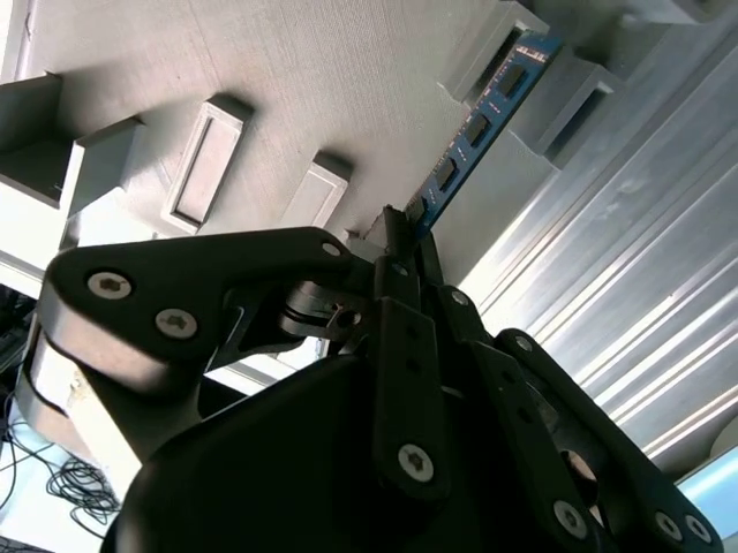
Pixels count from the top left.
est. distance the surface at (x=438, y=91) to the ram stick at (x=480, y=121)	4.9 centimeters
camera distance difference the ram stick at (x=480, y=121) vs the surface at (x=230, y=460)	7.7 centimeters
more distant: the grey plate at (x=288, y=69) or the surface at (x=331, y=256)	The grey plate at (x=288, y=69)
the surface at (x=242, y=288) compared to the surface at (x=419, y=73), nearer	The surface at (x=242, y=288)
